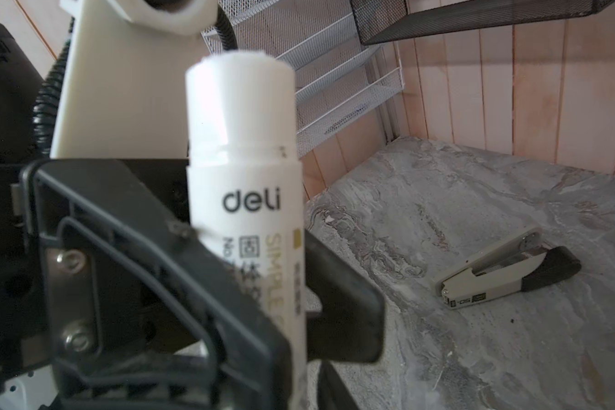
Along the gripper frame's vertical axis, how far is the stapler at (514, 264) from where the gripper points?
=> Down: 0.139 meters.
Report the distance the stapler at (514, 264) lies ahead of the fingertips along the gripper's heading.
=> 0.235 meters.
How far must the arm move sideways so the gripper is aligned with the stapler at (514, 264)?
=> Right: 0.307 meters.
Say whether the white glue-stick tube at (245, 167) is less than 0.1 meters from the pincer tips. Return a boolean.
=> True
